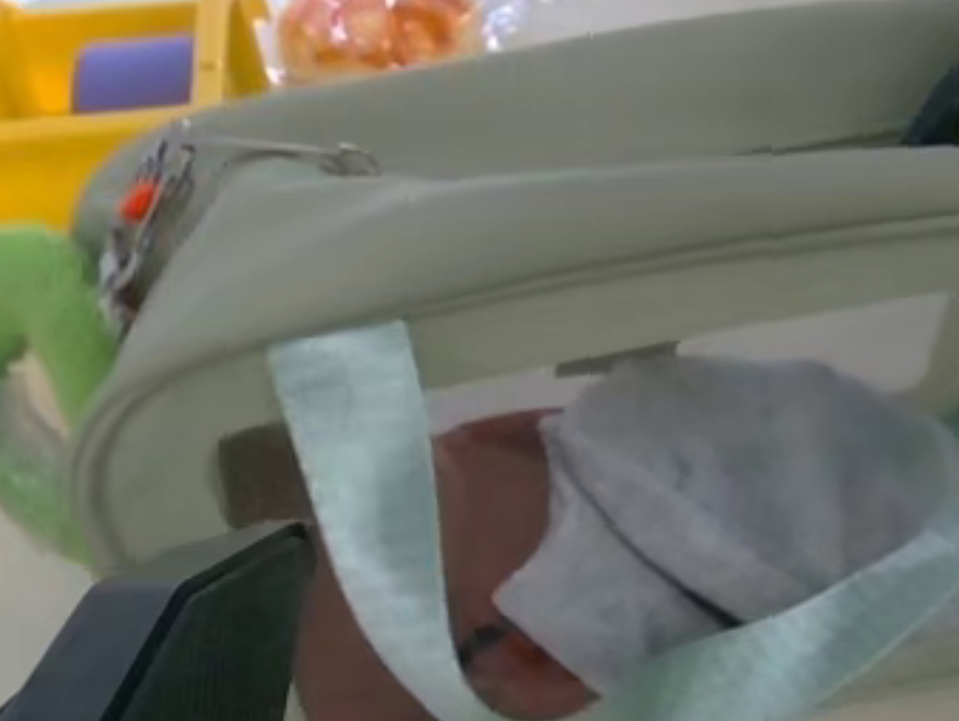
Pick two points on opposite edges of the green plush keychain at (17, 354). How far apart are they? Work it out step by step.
Actual size ~ 6.2 cm
Edge pixels: (9, 519), (25, 224)
Size in pixels = sqrt((25 - 9)**2 + (519 - 224)**2) = 295 px
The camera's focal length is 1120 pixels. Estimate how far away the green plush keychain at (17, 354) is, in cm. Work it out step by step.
Distance = focal length * actual size / size in pixels = 1120 * 6.2 / 295 = 23.5 cm
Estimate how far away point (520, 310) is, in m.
0.184
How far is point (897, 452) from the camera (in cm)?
27.8
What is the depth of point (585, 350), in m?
0.191
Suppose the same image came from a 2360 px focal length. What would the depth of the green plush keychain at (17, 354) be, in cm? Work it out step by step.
Distance = focal length * actual size / size in pixels = 2360 * 6.2 / 295 = 49.6 cm
